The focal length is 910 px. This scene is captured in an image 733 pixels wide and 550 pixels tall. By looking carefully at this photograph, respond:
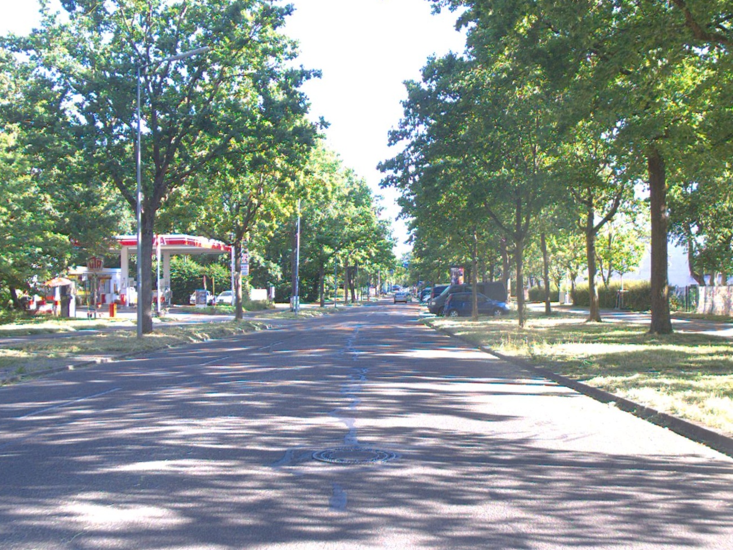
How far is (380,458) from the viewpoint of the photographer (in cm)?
821

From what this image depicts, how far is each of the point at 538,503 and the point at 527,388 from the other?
26.2 ft

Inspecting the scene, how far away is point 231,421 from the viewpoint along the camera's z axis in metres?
10.6

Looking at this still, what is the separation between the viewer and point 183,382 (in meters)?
16.1

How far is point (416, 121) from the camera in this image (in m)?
34.1

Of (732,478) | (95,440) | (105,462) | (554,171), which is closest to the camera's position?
(732,478)

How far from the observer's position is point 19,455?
899cm

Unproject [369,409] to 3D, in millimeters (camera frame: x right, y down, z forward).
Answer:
(43, 1647, 11661)

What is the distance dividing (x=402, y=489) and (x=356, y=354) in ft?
47.8

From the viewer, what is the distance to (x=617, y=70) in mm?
13872

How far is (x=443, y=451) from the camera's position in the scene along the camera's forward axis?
28.5ft

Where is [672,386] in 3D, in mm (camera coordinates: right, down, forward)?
(4436, 1550, 13032)

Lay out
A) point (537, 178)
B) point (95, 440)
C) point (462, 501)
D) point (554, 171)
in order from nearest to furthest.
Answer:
point (462, 501) < point (95, 440) < point (537, 178) < point (554, 171)

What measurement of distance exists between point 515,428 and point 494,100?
1654cm

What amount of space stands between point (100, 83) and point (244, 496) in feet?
80.5

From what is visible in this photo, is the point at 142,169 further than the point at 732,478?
Yes

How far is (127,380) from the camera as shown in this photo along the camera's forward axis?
17.2 meters

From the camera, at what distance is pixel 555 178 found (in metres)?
30.2

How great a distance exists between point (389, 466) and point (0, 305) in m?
50.5

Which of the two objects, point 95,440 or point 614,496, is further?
point 95,440

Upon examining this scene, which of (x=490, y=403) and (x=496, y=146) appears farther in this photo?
(x=496, y=146)

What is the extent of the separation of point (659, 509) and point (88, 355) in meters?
20.5

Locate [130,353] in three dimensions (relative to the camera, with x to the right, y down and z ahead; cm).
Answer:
(-665, 211, 2570)
